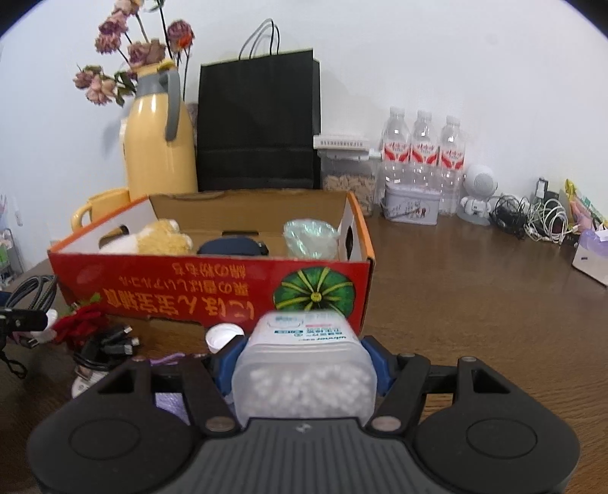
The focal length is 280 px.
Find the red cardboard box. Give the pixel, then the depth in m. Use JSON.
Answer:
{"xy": [190, 288], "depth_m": 0.208}

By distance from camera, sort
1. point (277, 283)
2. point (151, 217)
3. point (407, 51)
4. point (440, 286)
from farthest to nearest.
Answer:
point (407, 51), point (151, 217), point (440, 286), point (277, 283)

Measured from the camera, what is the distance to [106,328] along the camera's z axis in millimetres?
188

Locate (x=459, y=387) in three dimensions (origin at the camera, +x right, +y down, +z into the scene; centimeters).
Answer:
(4.4, 3.2, 6.7)

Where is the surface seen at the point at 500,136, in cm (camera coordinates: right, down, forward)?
(46.3, -32.6, 49.0)

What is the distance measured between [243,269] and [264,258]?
1.8 cm

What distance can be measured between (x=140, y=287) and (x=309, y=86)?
0.442 meters

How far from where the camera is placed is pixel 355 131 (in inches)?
22.35

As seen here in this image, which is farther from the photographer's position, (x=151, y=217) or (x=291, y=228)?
(x=151, y=217)

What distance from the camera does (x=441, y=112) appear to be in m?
0.504

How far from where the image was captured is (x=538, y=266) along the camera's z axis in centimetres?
35.5

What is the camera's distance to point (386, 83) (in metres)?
0.500

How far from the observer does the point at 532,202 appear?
0.539 m

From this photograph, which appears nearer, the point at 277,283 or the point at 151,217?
the point at 277,283

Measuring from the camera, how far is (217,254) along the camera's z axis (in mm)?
288

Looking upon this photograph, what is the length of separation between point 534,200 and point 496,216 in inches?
5.37

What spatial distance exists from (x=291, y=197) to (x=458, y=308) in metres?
0.266

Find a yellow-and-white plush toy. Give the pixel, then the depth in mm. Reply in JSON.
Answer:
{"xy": [151, 239], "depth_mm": 275}

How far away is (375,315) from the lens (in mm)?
252
